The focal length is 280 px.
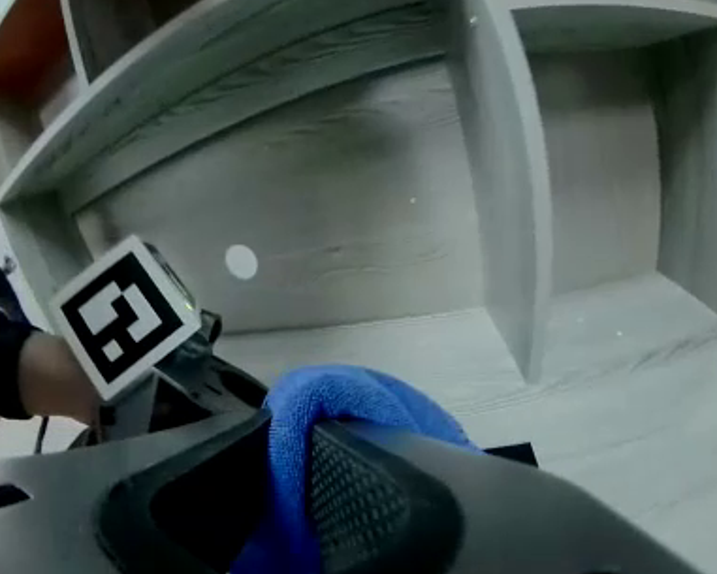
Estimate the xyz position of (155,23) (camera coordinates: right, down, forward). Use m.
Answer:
(-0.234, -0.332, 0.208)

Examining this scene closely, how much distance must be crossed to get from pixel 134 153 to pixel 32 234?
0.795ft

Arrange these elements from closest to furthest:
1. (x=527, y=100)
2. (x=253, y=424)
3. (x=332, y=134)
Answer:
(x=253, y=424), (x=527, y=100), (x=332, y=134)

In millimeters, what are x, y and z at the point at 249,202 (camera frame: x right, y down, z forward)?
(-131, -104, 319)

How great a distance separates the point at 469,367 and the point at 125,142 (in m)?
0.49

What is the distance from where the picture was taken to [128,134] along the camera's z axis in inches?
10.27

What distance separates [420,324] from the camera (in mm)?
346

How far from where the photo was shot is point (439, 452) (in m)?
0.08

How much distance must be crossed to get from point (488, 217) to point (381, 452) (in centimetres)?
25.2

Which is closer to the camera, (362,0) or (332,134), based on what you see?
(362,0)

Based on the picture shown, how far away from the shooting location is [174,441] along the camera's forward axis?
0.07 meters

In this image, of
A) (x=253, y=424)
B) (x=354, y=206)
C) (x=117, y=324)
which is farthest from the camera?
(x=354, y=206)

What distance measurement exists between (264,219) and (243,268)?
0.08 metres

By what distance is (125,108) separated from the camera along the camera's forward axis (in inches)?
7.65

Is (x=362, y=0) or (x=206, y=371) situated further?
(x=362, y=0)

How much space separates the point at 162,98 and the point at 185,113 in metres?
0.04

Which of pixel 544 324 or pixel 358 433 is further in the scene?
pixel 544 324

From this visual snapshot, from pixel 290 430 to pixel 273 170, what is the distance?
0.29 metres

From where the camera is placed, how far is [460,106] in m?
0.25

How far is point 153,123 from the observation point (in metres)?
0.26

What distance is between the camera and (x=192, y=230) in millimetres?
343

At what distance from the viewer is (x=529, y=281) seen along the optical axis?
0.20m

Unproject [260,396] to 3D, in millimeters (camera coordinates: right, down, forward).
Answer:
(-76, 90, 214)
